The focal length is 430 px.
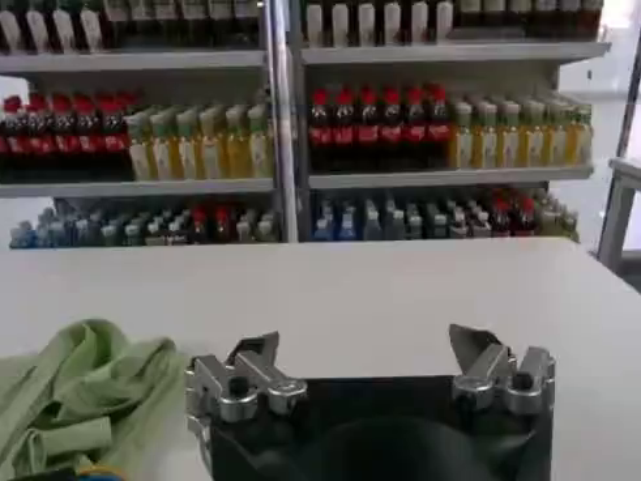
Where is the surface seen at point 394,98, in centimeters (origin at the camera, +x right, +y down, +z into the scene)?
(22.8, -42.9, 130.4)

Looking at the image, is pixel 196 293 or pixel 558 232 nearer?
pixel 196 293

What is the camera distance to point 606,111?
1.721 metres

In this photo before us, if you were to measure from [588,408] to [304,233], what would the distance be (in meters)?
1.102

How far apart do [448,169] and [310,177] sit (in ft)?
1.432

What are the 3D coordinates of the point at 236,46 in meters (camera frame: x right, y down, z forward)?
(-0.243, -0.570, 1.303)

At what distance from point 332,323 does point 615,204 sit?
1110mm

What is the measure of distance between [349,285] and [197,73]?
1.286m

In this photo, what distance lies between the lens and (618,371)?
35.0cm

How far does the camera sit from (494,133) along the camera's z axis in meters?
1.281

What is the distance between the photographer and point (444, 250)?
615 millimetres

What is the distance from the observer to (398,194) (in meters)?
1.572

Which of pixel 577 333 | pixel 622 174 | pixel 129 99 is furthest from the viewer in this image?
pixel 129 99

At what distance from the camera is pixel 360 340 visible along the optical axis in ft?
1.380

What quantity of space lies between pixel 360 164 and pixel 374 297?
0.917 meters

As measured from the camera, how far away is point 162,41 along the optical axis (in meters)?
1.301

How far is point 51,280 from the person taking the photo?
1.914 feet

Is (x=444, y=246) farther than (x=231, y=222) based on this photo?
No

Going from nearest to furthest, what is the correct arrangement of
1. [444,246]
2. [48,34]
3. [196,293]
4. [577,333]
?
1. [577,333]
2. [196,293]
3. [444,246]
4. [48,34]

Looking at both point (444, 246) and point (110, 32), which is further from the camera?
point (110, 32)

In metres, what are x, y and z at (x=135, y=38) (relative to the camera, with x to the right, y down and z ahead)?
(-0.533, -0.583, 1.301)

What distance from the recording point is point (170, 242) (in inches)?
56.32

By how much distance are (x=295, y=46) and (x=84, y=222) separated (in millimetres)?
873
